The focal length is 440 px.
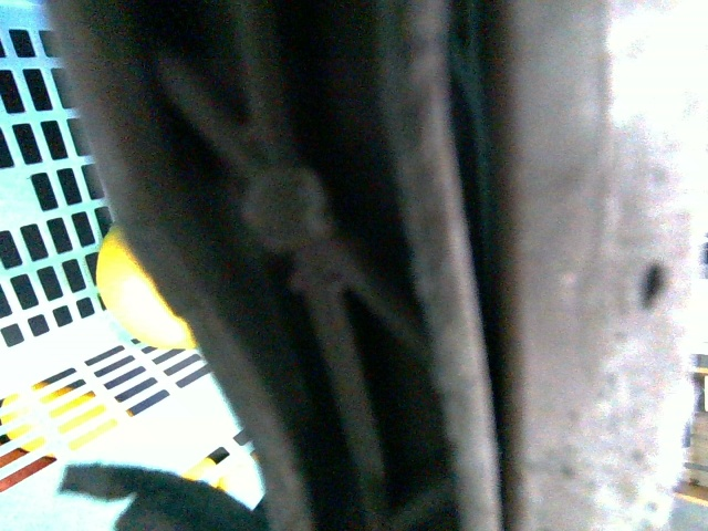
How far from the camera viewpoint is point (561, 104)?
0.057m

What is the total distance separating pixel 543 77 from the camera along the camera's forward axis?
57 millimetres

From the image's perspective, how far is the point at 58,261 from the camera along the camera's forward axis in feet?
0.831

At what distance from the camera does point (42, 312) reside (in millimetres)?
253

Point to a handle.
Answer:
[333,278]

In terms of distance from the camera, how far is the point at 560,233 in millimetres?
64
